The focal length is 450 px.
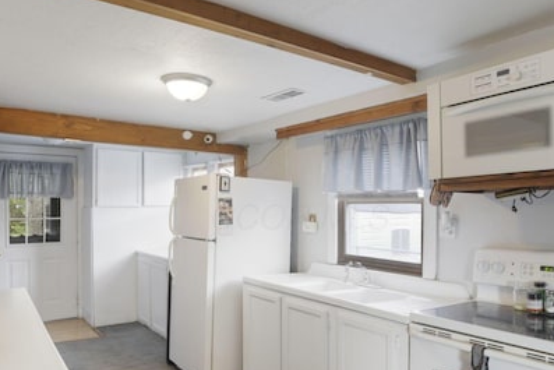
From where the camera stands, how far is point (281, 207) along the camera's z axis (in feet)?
12.1

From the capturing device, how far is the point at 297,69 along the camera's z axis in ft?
8.48

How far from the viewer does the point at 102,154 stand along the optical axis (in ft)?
17.2

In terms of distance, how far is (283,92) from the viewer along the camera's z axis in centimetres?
308

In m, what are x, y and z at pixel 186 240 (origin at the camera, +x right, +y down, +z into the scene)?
(-0.72, 0.46, 3.64)

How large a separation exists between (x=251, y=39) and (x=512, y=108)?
3.67 ft

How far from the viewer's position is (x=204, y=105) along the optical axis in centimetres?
343

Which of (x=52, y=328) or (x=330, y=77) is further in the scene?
(x=52, y=328)

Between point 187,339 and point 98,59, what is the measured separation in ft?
7.26

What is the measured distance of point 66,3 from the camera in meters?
1.83

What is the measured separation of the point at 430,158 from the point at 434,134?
11 cm

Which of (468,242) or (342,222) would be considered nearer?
(468,242)

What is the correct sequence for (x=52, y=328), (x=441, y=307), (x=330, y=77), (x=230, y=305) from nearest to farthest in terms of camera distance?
(x=441, y=307), (x=330, y=77), (x=230, y=305), (x=52, y=328)

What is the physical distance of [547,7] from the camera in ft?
5.91

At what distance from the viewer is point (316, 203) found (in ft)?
11.8

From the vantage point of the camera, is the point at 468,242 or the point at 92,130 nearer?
the point at 468,242

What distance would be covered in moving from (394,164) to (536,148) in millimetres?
1137

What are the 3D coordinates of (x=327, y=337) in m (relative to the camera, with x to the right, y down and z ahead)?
(0.29, 0.88, 2.54)

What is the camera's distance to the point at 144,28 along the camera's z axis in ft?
6.75

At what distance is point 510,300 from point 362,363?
31.8 inches

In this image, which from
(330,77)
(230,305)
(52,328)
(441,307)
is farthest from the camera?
(52,328)

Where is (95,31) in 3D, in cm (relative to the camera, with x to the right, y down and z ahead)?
(-80, -67, 210)

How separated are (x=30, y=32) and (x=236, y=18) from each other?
0.97m
